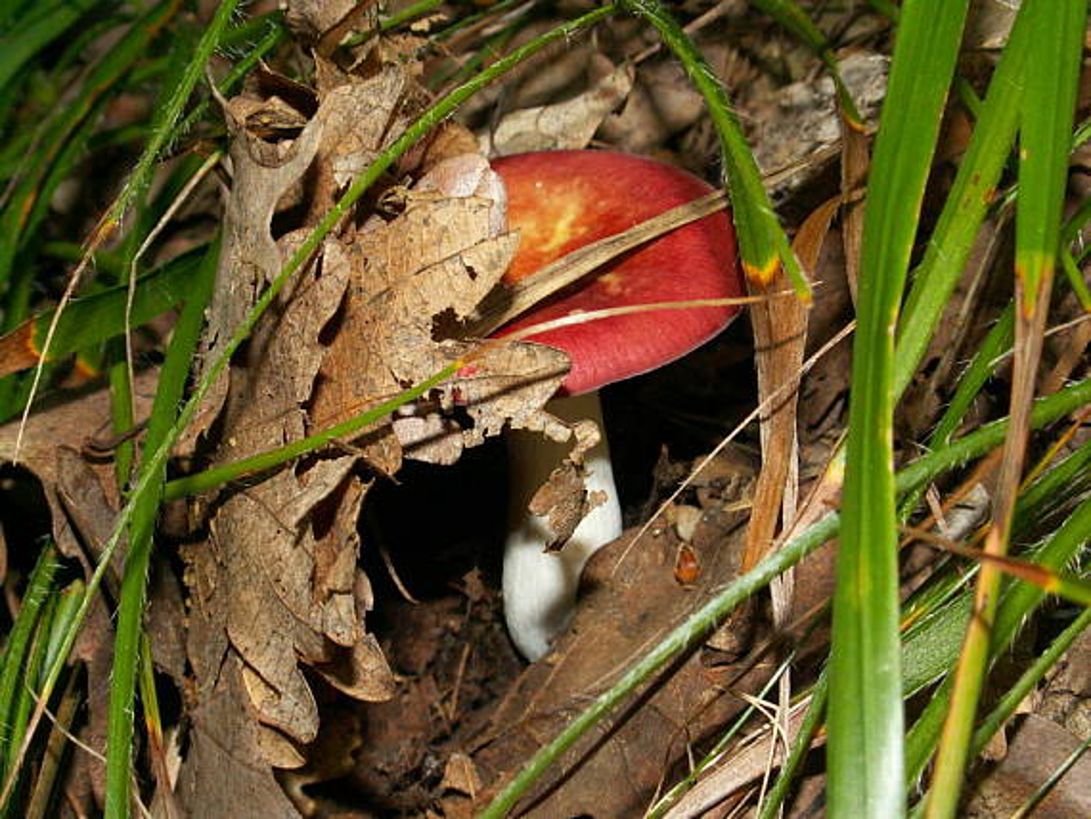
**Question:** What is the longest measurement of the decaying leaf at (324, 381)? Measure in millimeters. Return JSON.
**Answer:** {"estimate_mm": 111}

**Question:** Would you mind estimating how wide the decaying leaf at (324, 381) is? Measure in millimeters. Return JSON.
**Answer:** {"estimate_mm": 53}

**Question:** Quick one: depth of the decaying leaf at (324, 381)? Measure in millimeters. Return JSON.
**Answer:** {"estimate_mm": 246}

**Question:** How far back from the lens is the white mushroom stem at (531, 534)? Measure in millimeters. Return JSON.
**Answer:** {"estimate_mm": 293}

